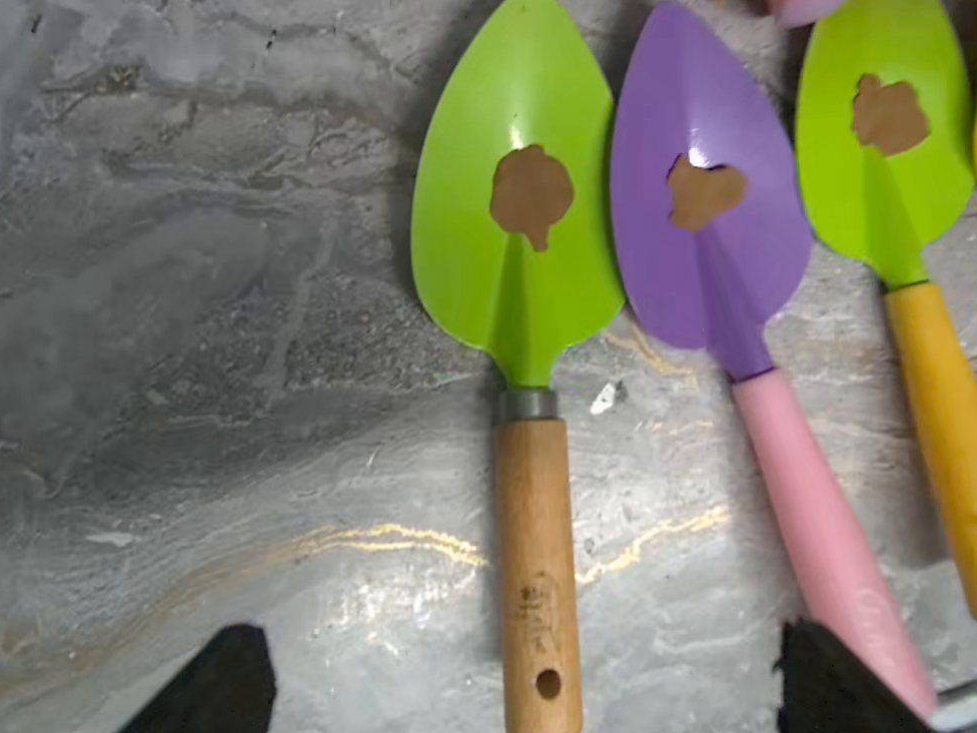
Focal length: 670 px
How far in the gripper's pointing direction does the green-bladed hand trowel at (518, 280) lie beyond the fingertips?
[A] 8.9 inches
[B] 5.0 inches
[C] 2.8 inches
[D] 16.0 inches
B
Should the jaws be shifted right to match up with the purple trowel at (711, 222)?
[A] No
[B] Yes
B
How far does the lime-green hand trowel at (884, 113) sit to either side of the jaws?
[A] left 4.9 inches
[B] right 4.9 inches
B
